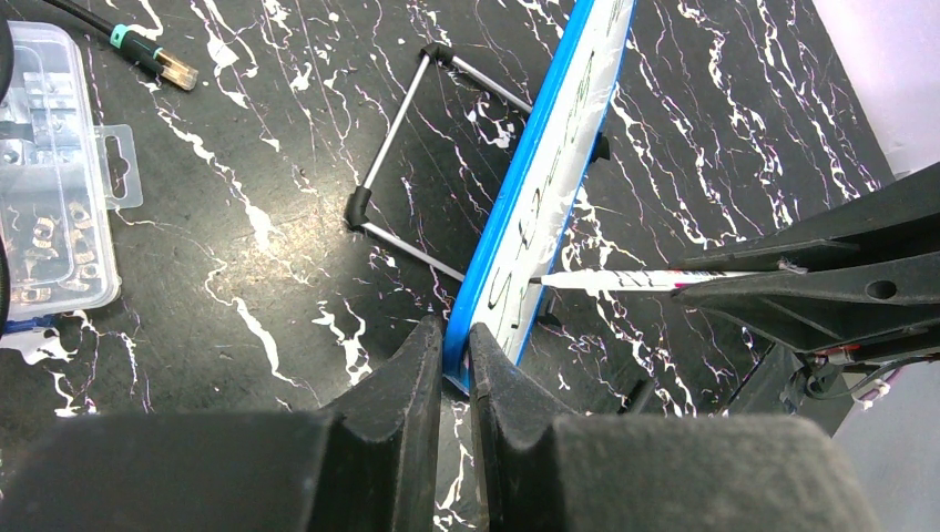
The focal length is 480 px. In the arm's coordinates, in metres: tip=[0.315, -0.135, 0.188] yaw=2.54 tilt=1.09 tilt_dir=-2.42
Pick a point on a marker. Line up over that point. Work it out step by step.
Marker: at (589, 279)
Spot straight below the gripper: (337, 336)
Error right in the picture ≈ 0.101 m
Error up in the picture ≈ 0.028 m
Picture right, in the arm's axes = (cos(yaw), sin(yaw)) = (cos(2.54), sin(2.54)) = (-0.824, 0.566)
Picture up, in the arm's axes = (-sin(yaw), cos(yaw)) = (-0.566, -0.824)
Move = error right * picture right + error up * picture up = 0.101 * (-0.824, 0.566) + 0.028 * (-0.566, -0.824) = (-0.099, 0.034) m
Goal = tip + move = (0.315, -0.135) + (-0.099, 0.034) = (0.216, -0.101) m
Distance to move = sqrt((-0.099)^2 + 0.034^2) = 0.105 m
Lined up to begin with (within 0.02 m)? 0.105 >= 0.02, so no
